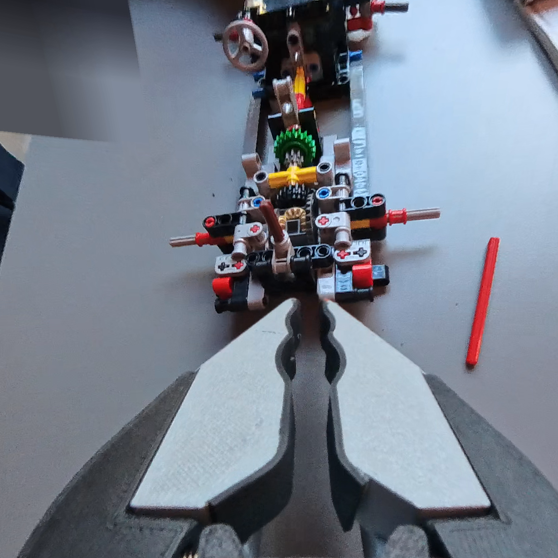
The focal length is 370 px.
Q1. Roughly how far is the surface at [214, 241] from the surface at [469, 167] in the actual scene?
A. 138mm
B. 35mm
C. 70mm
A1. A.

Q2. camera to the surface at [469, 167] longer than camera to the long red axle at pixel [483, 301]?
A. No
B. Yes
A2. B.

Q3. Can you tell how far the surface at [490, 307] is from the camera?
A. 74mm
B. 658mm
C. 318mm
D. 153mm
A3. D.

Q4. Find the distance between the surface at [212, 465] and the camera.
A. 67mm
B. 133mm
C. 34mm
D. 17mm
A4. A.

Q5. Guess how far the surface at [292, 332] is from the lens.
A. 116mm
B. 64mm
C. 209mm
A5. A.

